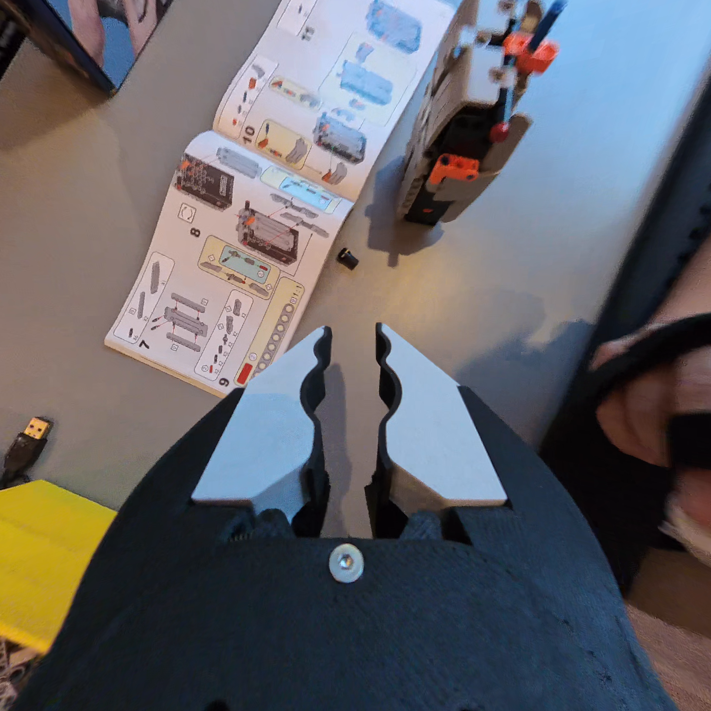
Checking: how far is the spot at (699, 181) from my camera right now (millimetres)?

230 mm

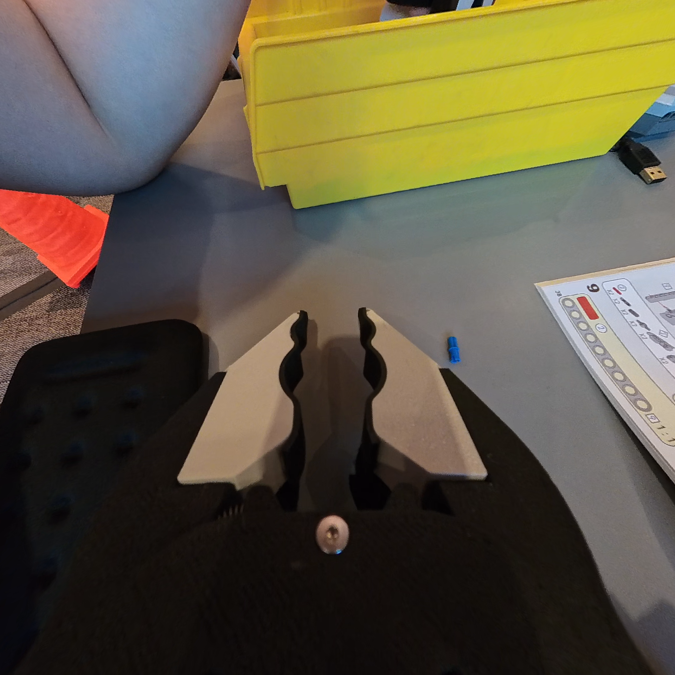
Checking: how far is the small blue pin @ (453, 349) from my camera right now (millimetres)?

162 mm

